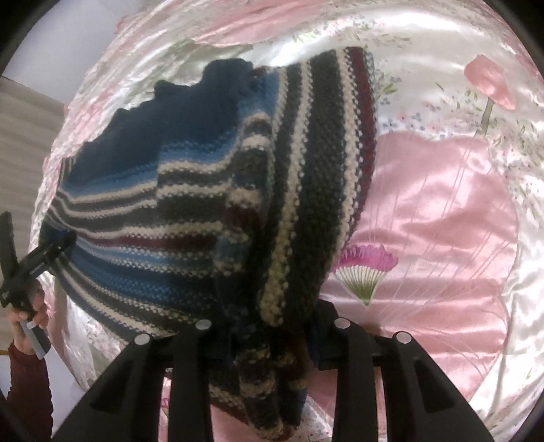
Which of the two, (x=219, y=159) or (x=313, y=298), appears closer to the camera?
(x=313, y=298)

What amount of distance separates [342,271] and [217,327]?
0.211 feet

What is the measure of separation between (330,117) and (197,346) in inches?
4.50

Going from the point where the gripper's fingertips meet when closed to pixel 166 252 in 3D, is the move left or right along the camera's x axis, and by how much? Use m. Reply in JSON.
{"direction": "left", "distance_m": 0.075}

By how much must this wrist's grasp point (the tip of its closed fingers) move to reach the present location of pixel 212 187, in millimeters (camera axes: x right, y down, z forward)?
(-40, -66, 3)

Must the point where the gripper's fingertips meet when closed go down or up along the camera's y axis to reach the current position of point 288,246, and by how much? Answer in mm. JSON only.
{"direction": "up", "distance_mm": 30}

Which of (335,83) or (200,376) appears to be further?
(335,83)

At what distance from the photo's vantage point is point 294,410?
86 millimetres

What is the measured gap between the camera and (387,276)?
86 millimetres

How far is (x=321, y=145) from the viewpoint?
0.09 meters

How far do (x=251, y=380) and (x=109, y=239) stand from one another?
0.665 ft

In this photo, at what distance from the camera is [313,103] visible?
95 millimetres

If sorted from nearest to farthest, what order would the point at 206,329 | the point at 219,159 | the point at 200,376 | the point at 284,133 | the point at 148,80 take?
1. the point at 200,376
2. the point at 206,329
3. the point at 284,133
4. the point at 219,159
5. the point at 148,80

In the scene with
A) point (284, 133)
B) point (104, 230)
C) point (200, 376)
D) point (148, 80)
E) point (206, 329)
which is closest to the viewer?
point (200, 376)

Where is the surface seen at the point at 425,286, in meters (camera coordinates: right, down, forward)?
(0.073, 0.026, 0.077)

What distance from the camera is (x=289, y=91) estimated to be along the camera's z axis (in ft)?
0.35

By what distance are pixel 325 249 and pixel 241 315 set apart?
0.04m

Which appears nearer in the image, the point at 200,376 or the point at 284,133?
the point at 200,376

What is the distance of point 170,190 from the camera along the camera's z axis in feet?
0.46

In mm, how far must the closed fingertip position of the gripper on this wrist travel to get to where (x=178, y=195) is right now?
91

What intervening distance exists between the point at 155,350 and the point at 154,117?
0.24m

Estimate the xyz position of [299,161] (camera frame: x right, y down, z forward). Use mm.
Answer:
(13, -32, 91)

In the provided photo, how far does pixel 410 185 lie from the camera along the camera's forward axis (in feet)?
0.28

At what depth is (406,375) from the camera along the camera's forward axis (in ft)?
0.15

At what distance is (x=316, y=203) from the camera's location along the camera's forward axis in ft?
0.28

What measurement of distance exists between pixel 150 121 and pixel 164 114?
25mm

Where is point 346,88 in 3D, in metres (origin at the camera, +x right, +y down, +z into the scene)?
(0.040, -0.075, 0.086)
